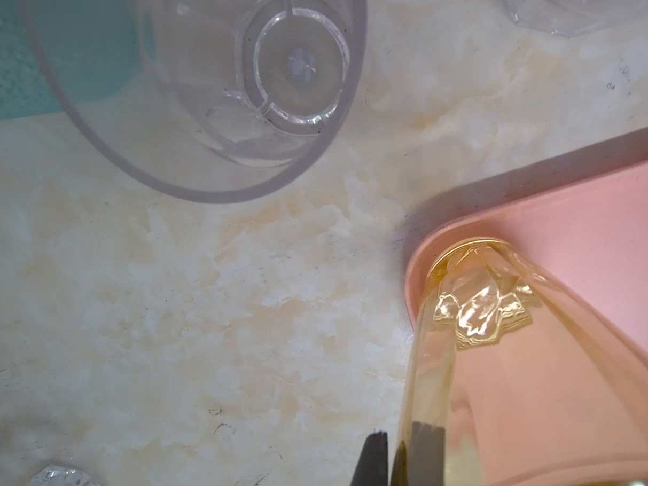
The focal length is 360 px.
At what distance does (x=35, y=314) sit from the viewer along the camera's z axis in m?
0.257

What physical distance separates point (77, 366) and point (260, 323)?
0.419ft

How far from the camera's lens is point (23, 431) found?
0.291 m

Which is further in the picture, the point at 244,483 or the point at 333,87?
the point at 244,483

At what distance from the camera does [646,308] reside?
0.157 meters

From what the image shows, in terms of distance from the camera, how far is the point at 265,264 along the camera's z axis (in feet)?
0.684

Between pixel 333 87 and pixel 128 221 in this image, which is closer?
pixel 333 87

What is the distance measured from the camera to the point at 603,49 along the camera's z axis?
13.7 centimetres

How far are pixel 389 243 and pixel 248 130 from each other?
0.289 ft

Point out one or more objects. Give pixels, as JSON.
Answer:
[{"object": "amber glass", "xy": [515, 389]}, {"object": "clear glass", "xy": [209, 67]}]

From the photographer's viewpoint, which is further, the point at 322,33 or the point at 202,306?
the point at 202,306

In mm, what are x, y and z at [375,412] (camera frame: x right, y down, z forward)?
(33, 98, 218)

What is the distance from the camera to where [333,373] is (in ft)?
0.715

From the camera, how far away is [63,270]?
242 millimetres

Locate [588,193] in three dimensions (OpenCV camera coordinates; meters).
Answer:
(0.126, -0.023, 0.151)

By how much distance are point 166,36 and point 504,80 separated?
15.9 centimetres

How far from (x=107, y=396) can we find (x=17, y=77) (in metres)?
0.191

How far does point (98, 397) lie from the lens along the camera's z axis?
266 mm
